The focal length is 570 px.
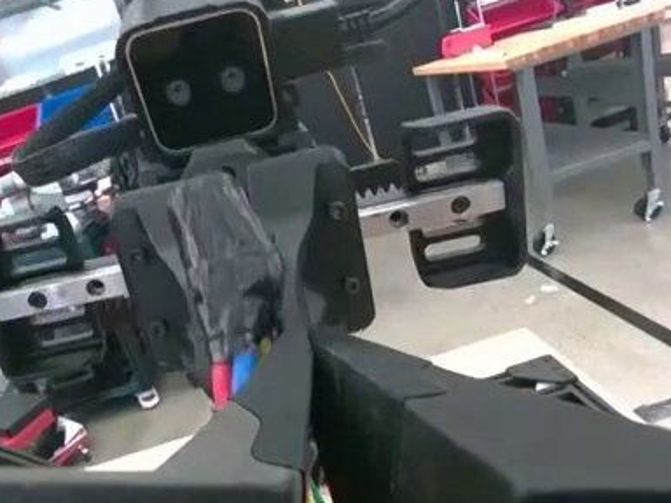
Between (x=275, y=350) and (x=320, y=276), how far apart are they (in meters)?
0.080

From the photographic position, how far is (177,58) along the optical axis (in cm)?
17.7

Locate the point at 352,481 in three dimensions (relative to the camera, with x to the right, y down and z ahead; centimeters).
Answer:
(0.2, 3.2, 8.0)

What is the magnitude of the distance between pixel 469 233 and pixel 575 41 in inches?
116.95

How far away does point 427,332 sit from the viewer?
2629 millimetres

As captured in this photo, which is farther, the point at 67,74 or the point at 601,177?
the point at 67,74

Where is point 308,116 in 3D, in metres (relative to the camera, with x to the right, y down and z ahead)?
(-0.231, -1.073, 4.492)

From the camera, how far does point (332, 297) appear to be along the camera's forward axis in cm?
17.4

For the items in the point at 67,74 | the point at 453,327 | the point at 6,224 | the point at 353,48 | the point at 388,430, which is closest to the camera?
the point at 388,430

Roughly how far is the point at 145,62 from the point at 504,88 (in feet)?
12.991

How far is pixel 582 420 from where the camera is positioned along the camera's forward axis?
0.195 ft

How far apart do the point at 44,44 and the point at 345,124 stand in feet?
9.013

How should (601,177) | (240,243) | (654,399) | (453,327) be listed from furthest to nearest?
(601,177) → (453,327) → (654,399) → (240,243)

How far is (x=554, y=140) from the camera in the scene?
352.6 cm

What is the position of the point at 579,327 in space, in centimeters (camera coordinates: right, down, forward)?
(94.6, 30.1, 238.6)

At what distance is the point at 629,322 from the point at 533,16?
8.750 feet

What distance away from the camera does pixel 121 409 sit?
2628mm

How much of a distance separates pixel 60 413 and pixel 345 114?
304.7 cm

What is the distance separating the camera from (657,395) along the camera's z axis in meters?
1.932

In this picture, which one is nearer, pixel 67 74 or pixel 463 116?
pixel 463 116

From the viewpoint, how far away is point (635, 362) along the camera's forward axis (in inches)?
83.20

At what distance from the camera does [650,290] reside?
2.521 meters

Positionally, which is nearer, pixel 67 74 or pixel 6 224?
pixel 6 224
